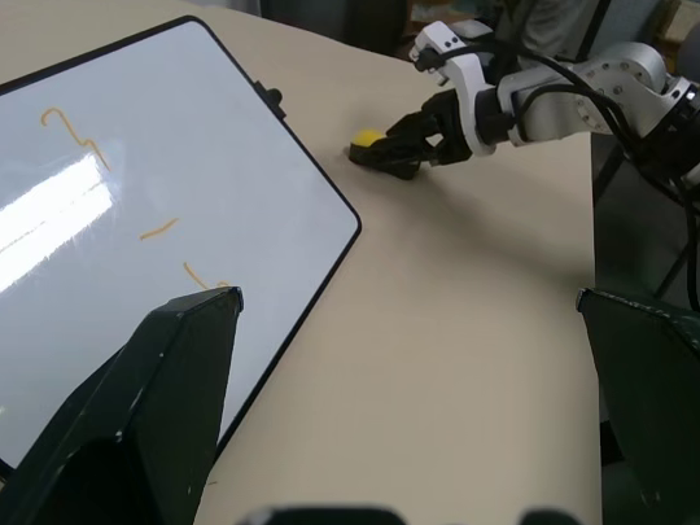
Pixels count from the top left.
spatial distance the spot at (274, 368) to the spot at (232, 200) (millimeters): 106
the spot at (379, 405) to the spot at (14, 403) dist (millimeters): 175
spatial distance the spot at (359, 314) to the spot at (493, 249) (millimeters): 136
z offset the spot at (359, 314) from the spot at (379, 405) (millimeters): 48
